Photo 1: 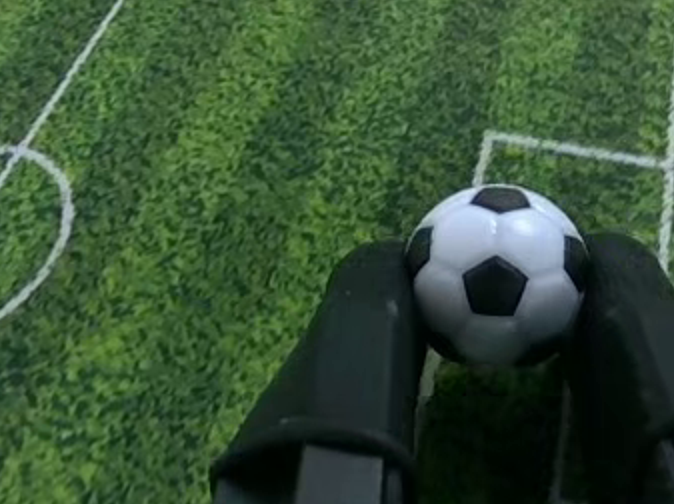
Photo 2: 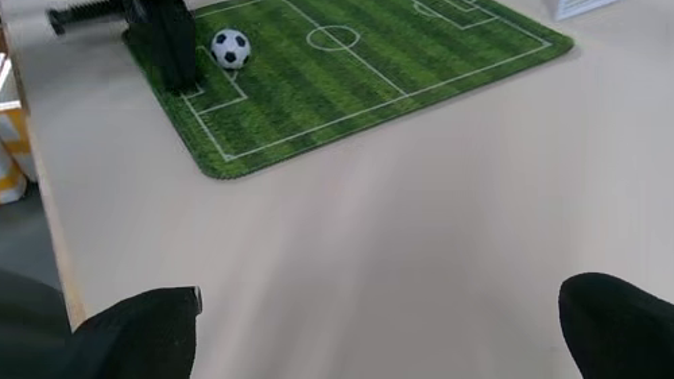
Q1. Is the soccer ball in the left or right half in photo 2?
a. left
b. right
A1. a. left

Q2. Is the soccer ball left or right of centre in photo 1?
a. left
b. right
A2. b. right

